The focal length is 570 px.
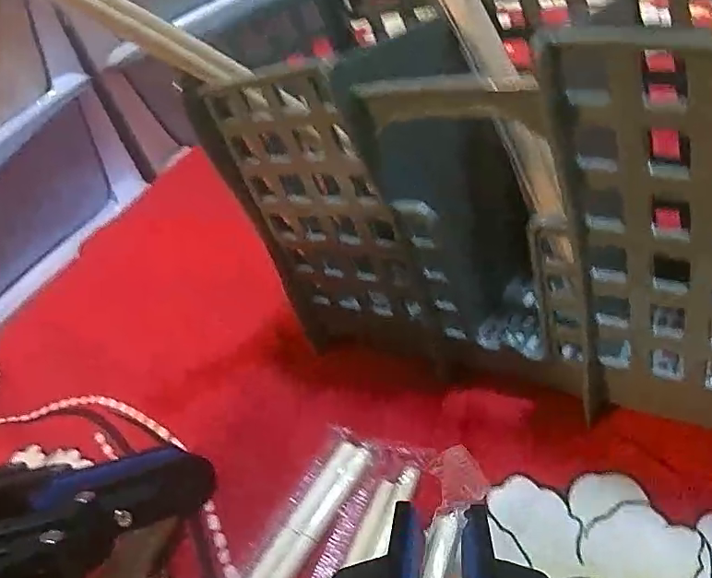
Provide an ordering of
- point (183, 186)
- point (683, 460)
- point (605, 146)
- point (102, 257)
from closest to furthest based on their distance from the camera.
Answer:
point (605, 146) → point (683, 460) → point (102, 257) → point (183, 186)

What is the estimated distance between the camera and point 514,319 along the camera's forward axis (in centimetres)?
16.2

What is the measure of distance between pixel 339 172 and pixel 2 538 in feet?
0.432

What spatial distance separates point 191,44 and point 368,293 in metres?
0.097

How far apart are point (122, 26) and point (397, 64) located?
0.082 meters

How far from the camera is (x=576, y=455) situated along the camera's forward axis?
5.44 inches

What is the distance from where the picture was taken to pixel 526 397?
159 millimetres

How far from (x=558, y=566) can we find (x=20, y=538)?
137 millimetres

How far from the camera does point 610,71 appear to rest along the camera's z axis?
87 millimetres

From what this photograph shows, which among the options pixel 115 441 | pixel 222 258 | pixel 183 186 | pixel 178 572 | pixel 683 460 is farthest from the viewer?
pixel 183 186

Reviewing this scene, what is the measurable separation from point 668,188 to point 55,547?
15.9 cm

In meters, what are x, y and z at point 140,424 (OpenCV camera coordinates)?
(-0.091, 0.053, 0.220)

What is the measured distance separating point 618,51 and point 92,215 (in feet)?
2.212

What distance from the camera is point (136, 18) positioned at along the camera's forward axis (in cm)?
14.4

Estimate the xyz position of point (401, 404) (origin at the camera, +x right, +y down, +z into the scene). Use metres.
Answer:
(0.014, 0.036, 0.176)

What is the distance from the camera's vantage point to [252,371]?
8.49 inches

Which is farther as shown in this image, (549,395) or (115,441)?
(115,441)

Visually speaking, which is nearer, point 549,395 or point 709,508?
point 709,508

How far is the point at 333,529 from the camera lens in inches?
5.71

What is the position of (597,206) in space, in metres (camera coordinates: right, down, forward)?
(0.050, -0.019, 0.112)

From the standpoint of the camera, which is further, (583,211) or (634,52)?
(583,211)

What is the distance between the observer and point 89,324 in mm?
309

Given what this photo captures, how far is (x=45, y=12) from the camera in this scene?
1.795ft
